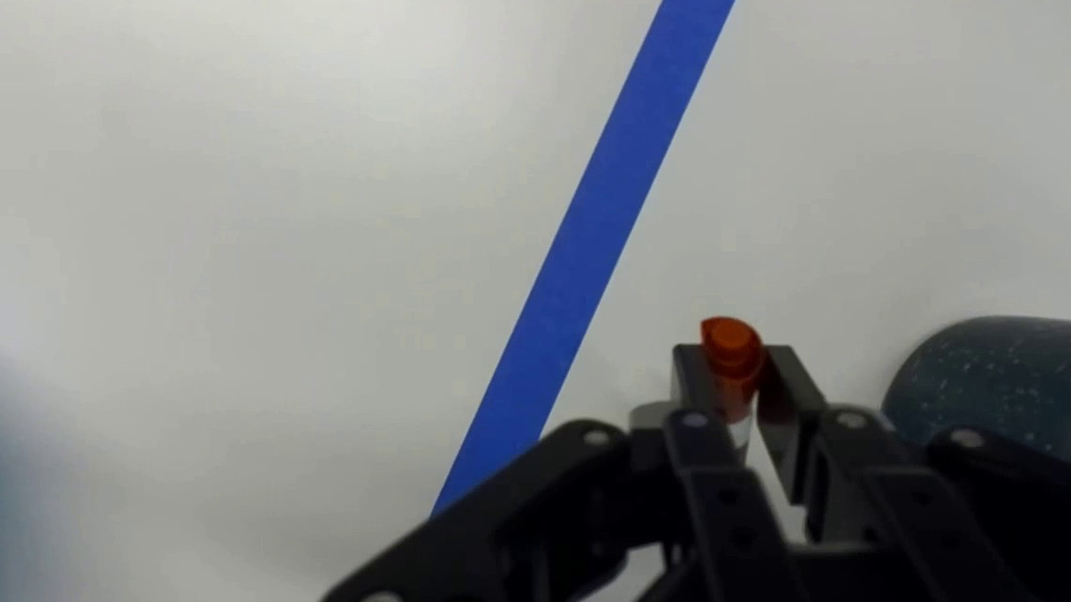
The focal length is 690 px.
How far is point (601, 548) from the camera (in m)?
0.122
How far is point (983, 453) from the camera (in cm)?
11.5
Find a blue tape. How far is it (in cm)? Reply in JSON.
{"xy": [603, 186], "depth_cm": 24.0}
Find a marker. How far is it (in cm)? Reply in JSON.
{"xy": [732, 343], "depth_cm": 16.1}
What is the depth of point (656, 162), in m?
0.243
